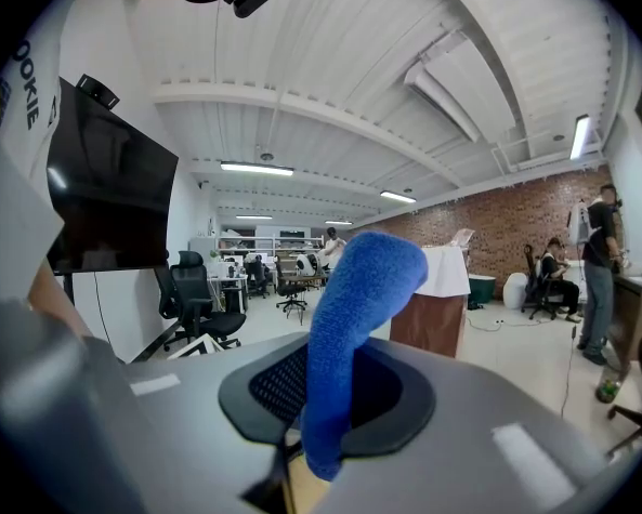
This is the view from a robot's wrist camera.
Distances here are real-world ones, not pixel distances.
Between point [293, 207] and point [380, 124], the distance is 3.1 m.
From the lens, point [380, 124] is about 1.8 m away.
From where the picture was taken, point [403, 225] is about 4.5 m away.
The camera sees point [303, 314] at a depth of 2.8 m.
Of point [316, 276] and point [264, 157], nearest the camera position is point [264, 157].
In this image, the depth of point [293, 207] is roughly 4.4 m.
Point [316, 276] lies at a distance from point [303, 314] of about 0.7 m.
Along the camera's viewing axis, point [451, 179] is 2.6 m out.
